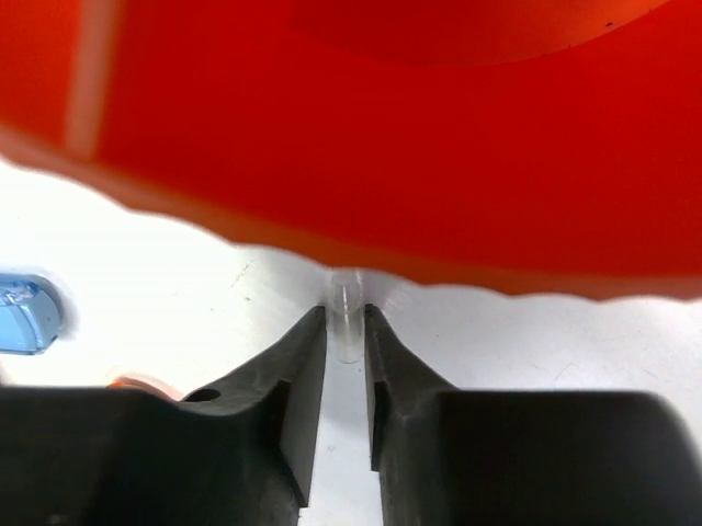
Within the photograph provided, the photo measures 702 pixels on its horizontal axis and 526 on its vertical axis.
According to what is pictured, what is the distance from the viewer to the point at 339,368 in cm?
16.4

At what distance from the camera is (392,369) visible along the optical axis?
0.289 ft

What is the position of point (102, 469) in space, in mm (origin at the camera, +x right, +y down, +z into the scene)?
(-18, 15, 30)

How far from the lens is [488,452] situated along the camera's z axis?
0.031m

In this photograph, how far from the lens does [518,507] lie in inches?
1.13

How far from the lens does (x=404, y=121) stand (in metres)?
0.113

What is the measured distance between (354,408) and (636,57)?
150 millimetres

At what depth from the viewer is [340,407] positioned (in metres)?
0.176

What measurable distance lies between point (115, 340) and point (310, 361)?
0.290 feet

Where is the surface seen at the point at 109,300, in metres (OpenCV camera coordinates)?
(-0.085, 0.014, 0.144)

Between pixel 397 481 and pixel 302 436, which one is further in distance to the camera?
pixel 302 436

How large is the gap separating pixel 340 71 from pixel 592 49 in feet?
0.204

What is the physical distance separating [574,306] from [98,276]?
0.527ft

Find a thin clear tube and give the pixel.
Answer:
[347,290]

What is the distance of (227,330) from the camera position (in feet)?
0.500

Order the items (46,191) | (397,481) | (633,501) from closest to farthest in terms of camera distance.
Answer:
(633,501) < (397,481) < (46,191)

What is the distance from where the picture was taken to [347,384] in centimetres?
16.9

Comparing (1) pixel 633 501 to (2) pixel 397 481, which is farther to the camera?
(2) pixel 397 481
